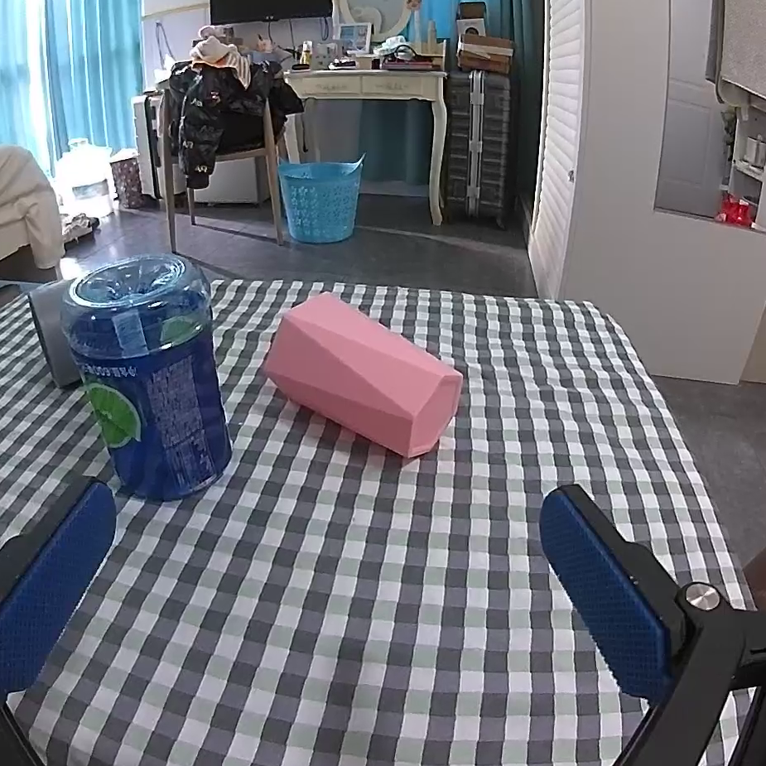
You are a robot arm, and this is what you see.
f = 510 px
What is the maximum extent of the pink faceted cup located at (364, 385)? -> 4.2 inches
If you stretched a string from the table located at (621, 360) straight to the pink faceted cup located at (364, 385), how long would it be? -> 8.7 inches
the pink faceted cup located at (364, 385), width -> 2.3 inches
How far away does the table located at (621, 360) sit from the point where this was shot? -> 13.5 inches
